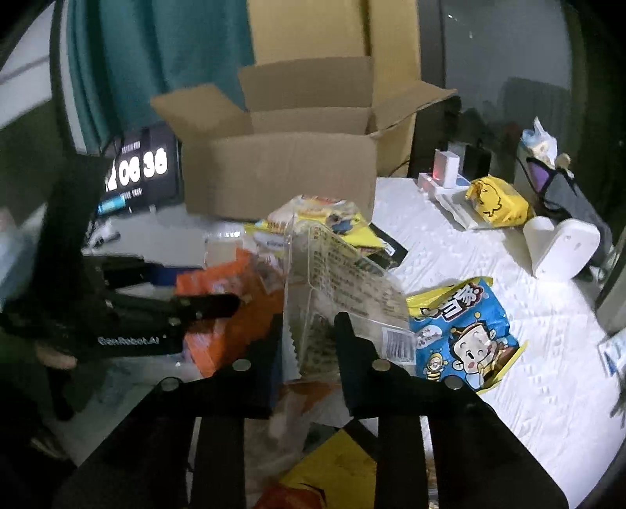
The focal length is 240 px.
In this picture, how far from the camera is the blue cartoon snack bag near (466, 337) (inches)? Round it. Say it as you would aloud.
Six inches.
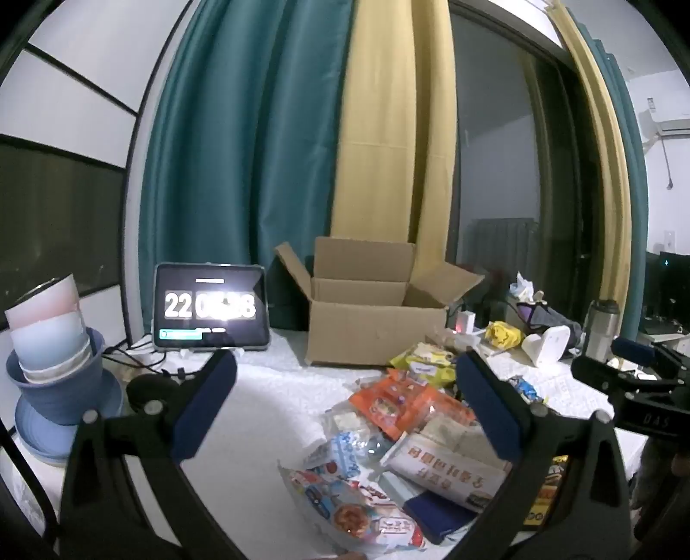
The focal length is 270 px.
In this picture, how far from the camera is the point at (566, 271) (inches)? Round it. Say it as you would aloud.
Thirty-eight inches.
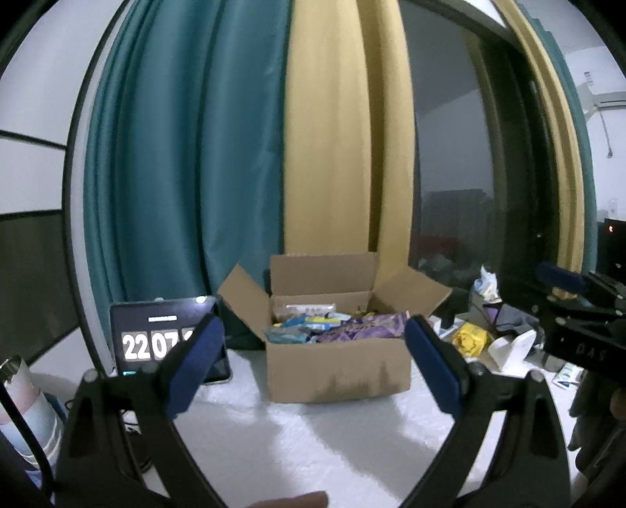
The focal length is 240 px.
In this picture, how far from the camera is the clock near (164, 340) (inches)? Round it. Say it as you would aloud.
Fifteen inches.
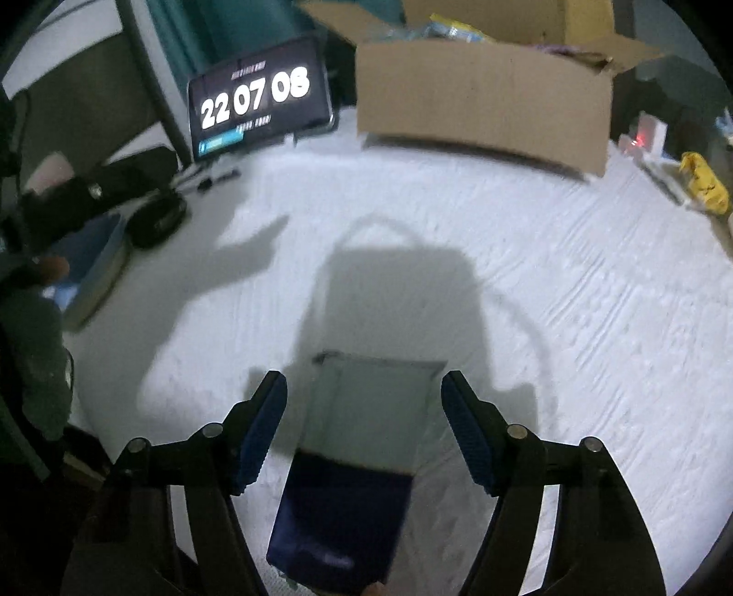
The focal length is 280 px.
In this picture, how far from the camera is the point at (438, 240) (inches)? Round it. Say it as you would aloud.
Seven inches.
